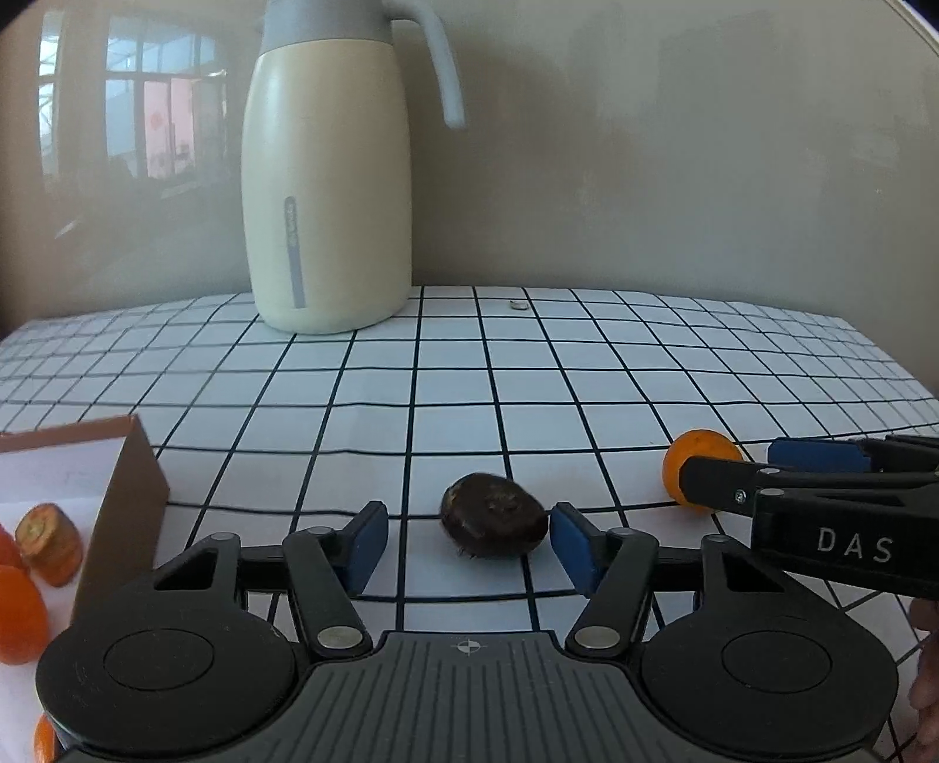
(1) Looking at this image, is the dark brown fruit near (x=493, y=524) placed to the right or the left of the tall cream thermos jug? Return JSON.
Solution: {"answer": "right"}
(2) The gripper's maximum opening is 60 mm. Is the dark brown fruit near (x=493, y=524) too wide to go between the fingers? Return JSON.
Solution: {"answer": false}
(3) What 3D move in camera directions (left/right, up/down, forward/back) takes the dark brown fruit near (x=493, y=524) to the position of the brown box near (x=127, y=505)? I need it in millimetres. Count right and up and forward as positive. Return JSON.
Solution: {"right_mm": -140, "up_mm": 3, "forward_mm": -24}
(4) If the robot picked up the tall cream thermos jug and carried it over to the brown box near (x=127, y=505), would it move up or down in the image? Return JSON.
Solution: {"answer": "down"}
